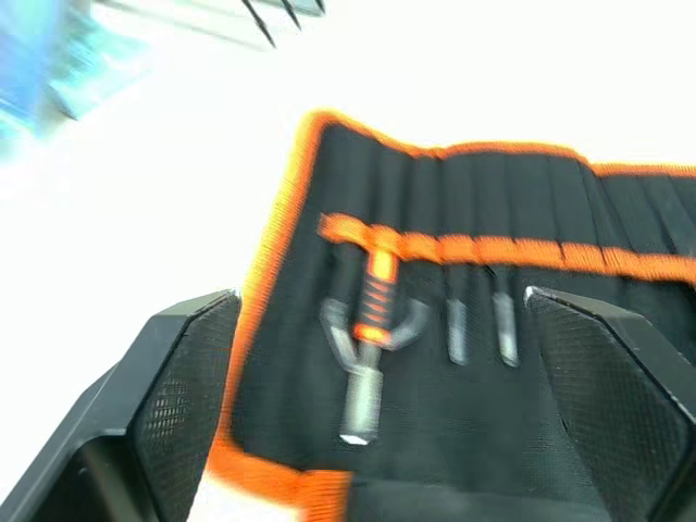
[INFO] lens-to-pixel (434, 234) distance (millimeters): 187
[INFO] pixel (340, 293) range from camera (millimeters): 169
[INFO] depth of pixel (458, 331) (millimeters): 159
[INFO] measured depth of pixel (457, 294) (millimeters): 169
